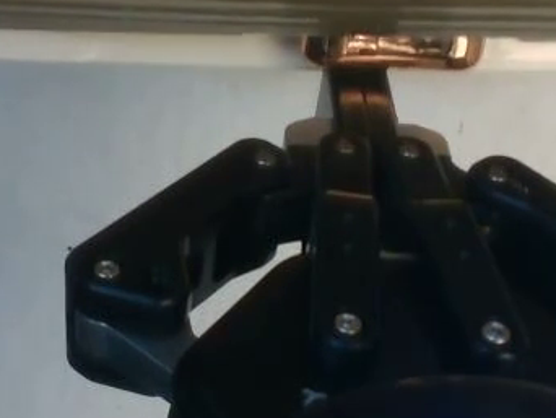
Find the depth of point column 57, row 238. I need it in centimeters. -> 42.4 centimeters
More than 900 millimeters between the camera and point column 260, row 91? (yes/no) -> no
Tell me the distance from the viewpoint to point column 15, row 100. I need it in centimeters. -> 39.8 centimeters
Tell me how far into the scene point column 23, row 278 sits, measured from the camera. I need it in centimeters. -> 43.1 centimeters
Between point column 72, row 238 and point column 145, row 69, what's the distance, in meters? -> 0.082 meters
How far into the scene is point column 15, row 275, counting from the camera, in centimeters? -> 43.0 centimeters
